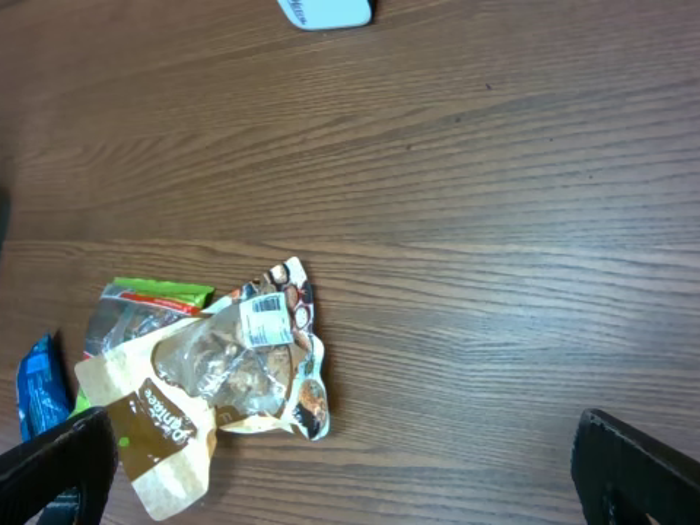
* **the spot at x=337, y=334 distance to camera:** 40.3cm
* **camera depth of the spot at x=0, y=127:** 67.5cm
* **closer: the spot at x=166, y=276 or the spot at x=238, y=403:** the spot at x=238, y=403
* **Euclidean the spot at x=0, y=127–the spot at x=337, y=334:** 62.6cm
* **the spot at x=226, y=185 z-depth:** 48.1cm
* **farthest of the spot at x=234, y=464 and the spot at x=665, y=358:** the spot at x=234, y=464
